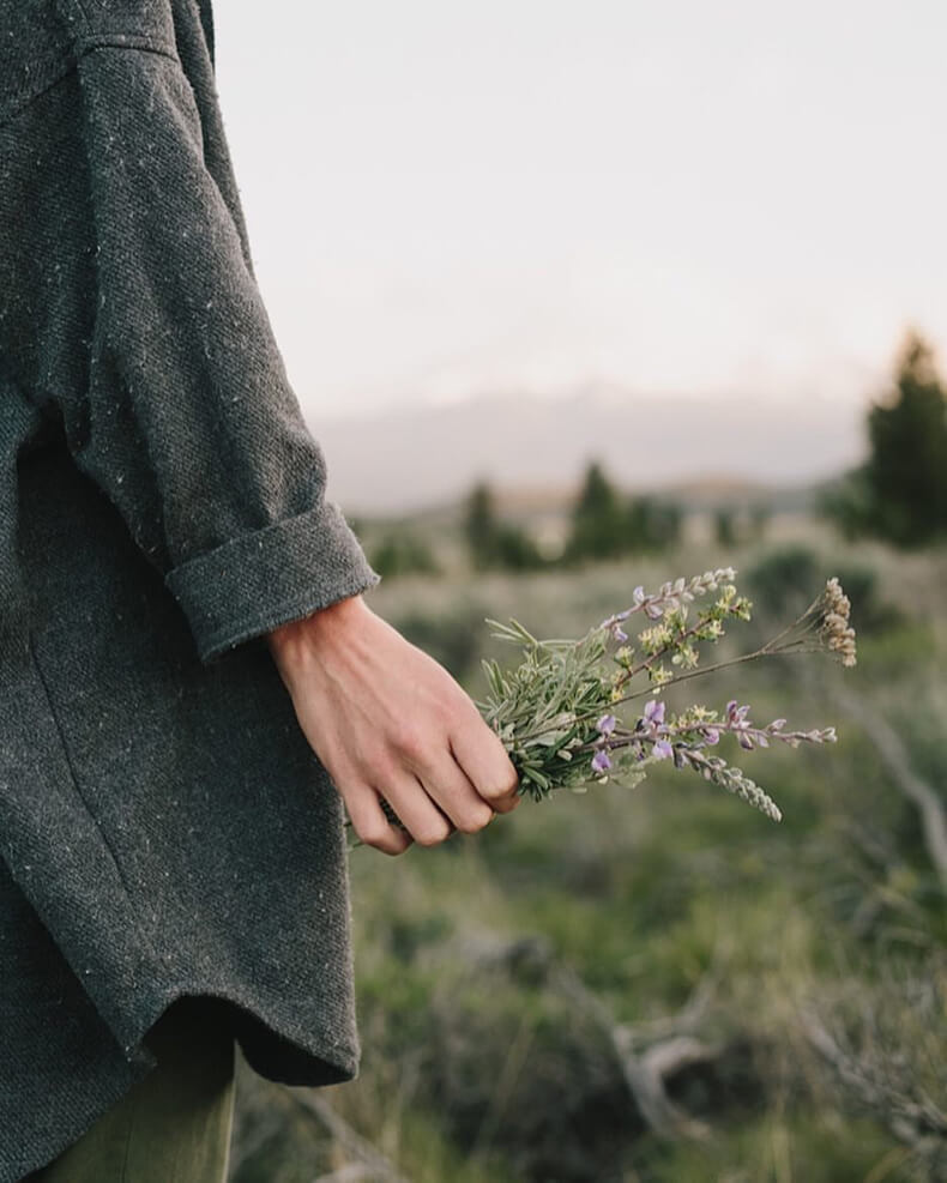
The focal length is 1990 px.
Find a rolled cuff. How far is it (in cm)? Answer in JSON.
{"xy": [270, 578], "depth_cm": 127.1}
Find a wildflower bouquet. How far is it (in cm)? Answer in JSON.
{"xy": [614, 675], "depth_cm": 140.6}
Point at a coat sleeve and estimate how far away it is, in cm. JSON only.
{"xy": [194, 372], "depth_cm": 128.9}
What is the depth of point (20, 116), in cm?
128.5
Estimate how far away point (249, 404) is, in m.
1.289
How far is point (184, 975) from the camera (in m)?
1.262
